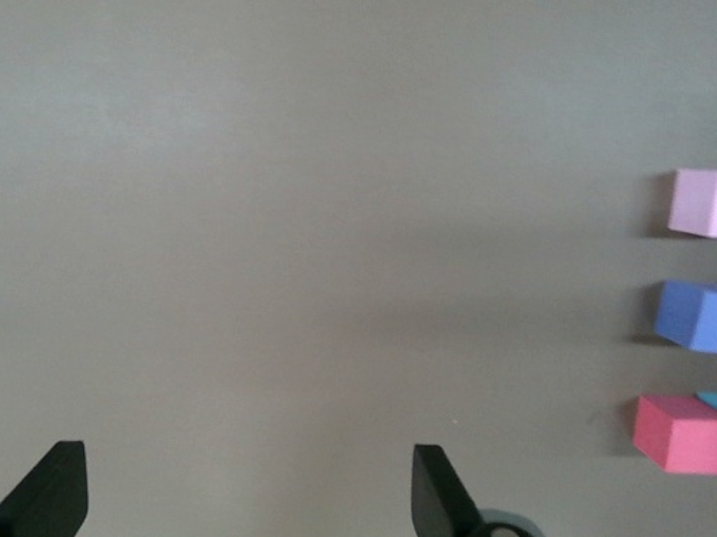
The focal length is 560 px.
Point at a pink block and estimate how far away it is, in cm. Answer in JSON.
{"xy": [703, 209], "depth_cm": 54.0}
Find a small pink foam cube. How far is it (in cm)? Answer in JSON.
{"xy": [684, 436], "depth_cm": 56.3}
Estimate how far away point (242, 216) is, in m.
0.597
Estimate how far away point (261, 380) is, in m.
0.632
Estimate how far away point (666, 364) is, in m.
0.615
